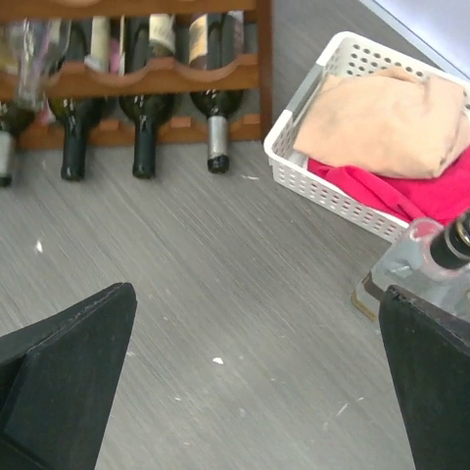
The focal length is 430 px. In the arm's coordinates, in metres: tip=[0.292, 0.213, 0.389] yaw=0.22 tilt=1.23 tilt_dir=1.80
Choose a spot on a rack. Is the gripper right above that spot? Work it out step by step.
Rack: at (167, 77)
Going straight down, the gripper lands at: (258, 366)
Offset right in the picture: about -0.100 m
Offset up in the picture: about 0.293 m
Picture right, in the arm's axes = (cos(yaw), sin(yaw)) = (cos(0.22), sin(0.22)) = (0.976, 0.218)
Picture up, in the arm's axes = (-sin(yaw), cos(yaw)) = (-0.218, 0.976)
Move = offset right * picture right + offset up * picture up = -0.100 * (0.976, 0.218) + 0.293 * (-0.218, 0.976) = (-0.161, 0.264) m
New position = tip + move = (0.292, 0.213) + (-0.161, 0.264) = (0.131, 0.477) m
Length of the move = sqrt((-0.161)^2 + 0.264^2) = 0.309 m
Lined up (within 0.02 m)? 0.309 >= 0.02, so no
